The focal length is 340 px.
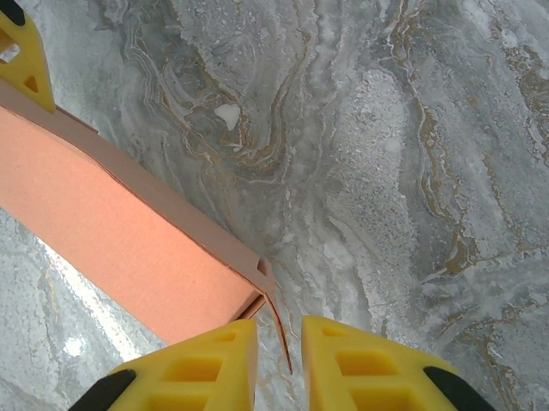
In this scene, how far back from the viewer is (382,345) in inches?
2.85

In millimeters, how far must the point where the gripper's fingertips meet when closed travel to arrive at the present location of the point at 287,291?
143

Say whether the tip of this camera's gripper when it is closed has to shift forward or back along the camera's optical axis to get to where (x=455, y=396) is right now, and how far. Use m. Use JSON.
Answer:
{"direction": "back", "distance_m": 0.038}

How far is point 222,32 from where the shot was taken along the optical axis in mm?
272

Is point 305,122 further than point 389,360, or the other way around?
point 305,122

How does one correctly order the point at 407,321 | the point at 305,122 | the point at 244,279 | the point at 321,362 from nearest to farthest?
the point at 321,362, the point at 244,279, the point at 407,321, the point at 305,122

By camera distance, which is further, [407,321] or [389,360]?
[407,321]

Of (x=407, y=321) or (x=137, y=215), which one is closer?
(x=137, y=215)

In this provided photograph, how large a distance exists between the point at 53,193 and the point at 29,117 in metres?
0.030

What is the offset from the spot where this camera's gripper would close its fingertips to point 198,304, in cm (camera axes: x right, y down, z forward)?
(-3.0, 0.1, 3.1)

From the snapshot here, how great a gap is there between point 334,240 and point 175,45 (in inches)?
7.86

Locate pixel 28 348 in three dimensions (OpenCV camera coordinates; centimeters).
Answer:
(-16.9, 9.8, 22.7)

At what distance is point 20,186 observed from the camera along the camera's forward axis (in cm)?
12.8

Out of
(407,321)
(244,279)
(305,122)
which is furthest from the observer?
(305,122)

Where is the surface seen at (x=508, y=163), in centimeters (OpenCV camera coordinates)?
(17.6, -3.2, 25.1)

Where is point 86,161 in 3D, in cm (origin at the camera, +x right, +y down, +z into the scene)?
(-7.3, -1.7, 12.7)

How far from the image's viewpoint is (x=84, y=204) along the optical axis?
12.7cm

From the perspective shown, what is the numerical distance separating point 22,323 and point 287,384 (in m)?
0.188

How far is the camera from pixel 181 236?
12.5cm

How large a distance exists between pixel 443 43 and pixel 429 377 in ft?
0.940

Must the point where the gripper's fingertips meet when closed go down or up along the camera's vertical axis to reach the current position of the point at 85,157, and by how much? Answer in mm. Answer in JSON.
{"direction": "up", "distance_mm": 54}

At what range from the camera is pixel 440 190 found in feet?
0.810

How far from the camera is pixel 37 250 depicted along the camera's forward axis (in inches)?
9.43

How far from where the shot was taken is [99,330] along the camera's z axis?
0.753ft

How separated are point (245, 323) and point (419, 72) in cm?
25.6

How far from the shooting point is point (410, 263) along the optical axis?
0.778 ft

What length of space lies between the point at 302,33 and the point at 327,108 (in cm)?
6.8
